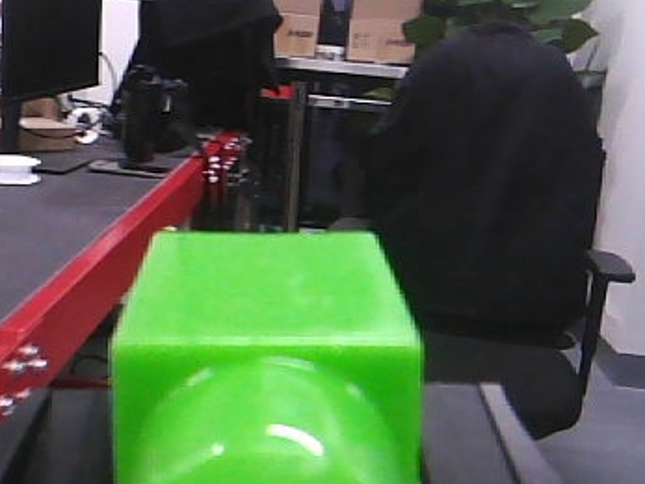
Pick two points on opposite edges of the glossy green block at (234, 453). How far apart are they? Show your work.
Real size ≈ 2.9 cm
Opposite edges: (116, 453), (419, 453)
Apparent size = 419 − 116 = 303 px
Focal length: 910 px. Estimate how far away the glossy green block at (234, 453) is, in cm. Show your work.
Distance = focal length × real size ÷ apparent size = 910 × 2.9 ÷ 303 = 8.7 cm
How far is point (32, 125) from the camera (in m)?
2.002
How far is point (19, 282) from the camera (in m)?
1.086
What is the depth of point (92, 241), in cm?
129.6
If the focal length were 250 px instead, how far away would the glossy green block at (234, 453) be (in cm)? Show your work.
Distance = focal length × real size ÷ apparent size = 250 × 2.9 ÷ 303 = 2.4 cm
